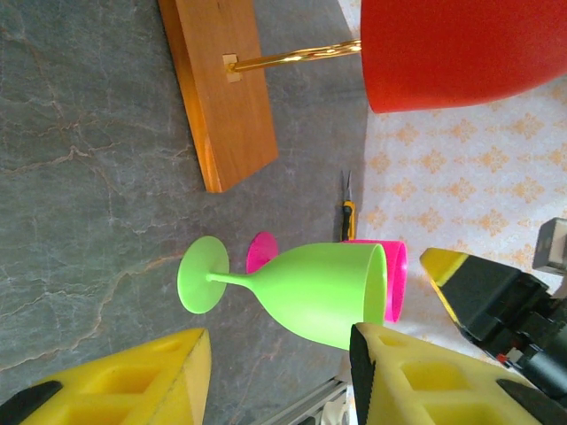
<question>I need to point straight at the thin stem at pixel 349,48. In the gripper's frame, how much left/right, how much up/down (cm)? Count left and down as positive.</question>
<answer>-5.4, -7.0</answer>
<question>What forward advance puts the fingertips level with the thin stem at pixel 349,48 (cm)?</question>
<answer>25.6</answer>
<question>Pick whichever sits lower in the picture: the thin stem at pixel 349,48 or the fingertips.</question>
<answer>the fingertips</answer>
